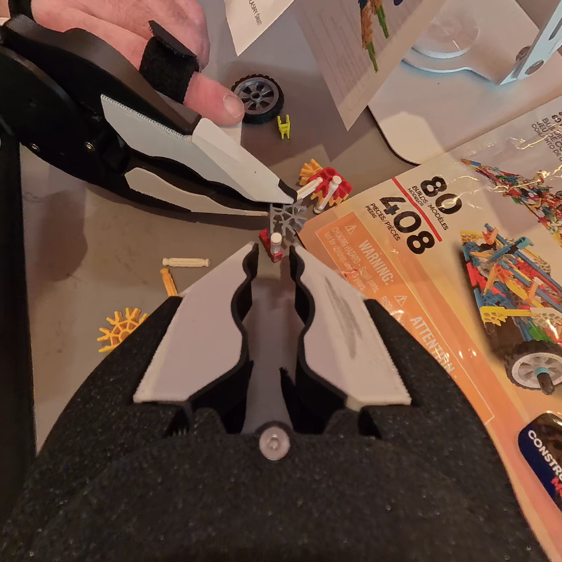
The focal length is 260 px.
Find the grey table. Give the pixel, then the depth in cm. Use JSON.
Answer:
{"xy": [115, 232], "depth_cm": 20.0}

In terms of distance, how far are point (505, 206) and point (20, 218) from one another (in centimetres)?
36.7

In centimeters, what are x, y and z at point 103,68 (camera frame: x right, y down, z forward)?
(-7.0, -8.4, 10.1)

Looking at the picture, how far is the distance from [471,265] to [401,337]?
0.453 ft

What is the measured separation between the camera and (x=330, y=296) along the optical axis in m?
0.097

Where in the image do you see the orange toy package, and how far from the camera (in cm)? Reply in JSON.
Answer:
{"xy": [439, 283], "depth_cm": 17.5}

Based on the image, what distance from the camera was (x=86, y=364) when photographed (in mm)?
179

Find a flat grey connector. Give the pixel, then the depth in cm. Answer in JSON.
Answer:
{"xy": [285, 220], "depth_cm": 15.5}

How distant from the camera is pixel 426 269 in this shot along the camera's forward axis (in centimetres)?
17.7

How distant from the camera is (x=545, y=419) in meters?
0.155

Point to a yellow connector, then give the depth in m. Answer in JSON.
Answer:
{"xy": [120, 327], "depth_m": 0.178}

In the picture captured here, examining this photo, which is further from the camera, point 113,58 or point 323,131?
point 323,131

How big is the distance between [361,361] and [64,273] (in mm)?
221

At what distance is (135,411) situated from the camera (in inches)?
2.39

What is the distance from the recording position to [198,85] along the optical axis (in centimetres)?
12.8

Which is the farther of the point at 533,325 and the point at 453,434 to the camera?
the point at 533,325

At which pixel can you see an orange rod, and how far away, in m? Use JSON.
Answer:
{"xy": [169, 281], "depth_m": 0.185}

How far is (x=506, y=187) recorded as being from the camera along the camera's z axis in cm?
19.6

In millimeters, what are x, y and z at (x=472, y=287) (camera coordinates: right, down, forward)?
(126, 3, 176)

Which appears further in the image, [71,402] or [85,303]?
[85,303]

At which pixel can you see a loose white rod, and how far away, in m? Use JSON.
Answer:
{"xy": [185, 262], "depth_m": 0.188}

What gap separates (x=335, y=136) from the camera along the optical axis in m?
0.215

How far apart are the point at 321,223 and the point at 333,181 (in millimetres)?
32
